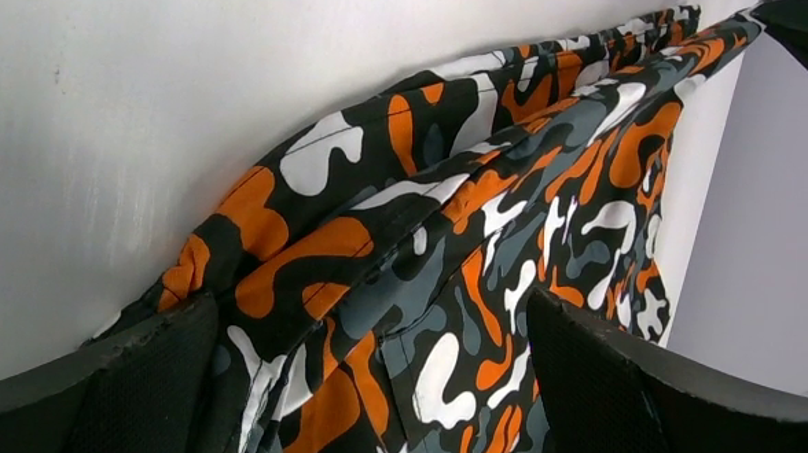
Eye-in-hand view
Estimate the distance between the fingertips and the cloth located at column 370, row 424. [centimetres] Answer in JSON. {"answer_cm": 4.7}
